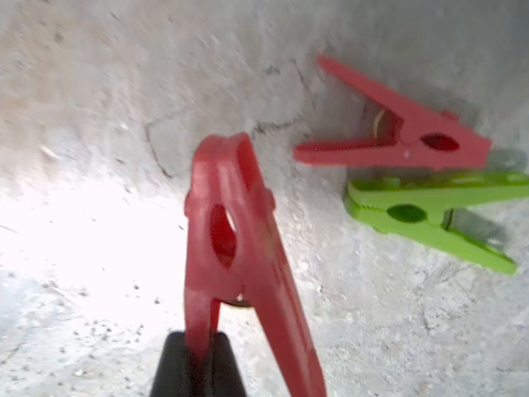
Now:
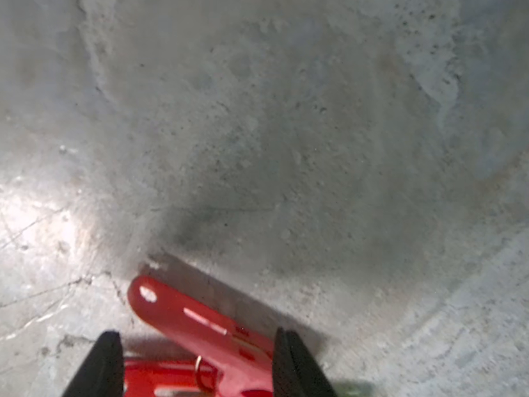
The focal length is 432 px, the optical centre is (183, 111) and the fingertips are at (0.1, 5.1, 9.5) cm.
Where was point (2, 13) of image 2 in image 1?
out of view
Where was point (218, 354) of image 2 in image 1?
[395, 104]
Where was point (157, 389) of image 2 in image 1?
[341, 149]
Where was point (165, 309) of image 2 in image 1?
[345, 77]
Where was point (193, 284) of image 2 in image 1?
[364, 63]
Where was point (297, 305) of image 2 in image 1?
[453, 78]
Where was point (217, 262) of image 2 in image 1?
[382, 43]
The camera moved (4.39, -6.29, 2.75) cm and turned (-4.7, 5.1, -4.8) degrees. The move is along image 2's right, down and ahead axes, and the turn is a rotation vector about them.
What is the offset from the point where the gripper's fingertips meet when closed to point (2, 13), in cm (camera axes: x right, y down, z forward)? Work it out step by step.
Same point in image 1: out of view, so can't triangulate
Depth ≈ 9.5 cm
Right of the camera ≈ -4.0 cm
Down from the camera ≈ -2.0 cm
Offset = (right, down, depth) - fingertips = (-4.0, -2.0, 9.5) - (0.1, 5.1, 9.5) = (-4.1, -7.1, 0.0) cm
Would the fingertips close on that exact spot? no
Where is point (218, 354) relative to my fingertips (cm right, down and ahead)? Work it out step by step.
Same point in image 1: (395, 104)
Lens distortion: small
With the camera's turn undone = (395, 104) rotated by (4.7, -5.1, 4.8) degrees = (351, 85)
Disparity in y = 85 - 354 = -269 px
Pixels from centre = 85 - 111 = -26 px
Depth = (focal length × move down - pixels from centre × move ahead) / disparity = (432 × (-6.29) - (-26) × 2.75) / (-269) = (-2717.28 - (-71.5)) / (-269) = -2645.78 / (-269) = 9.8 cm
Right of the camera ≈ 0.8 cm
Down from the camera ≈ 5.2 cm
Offset = (right, down, depth) - fingertips = (0.8, 5.2, 9.8) - (0.1, 5.1, 9.5) = (0.7, 0.1, 0.3) cm
Would the fingertips close on that exact spot? yes
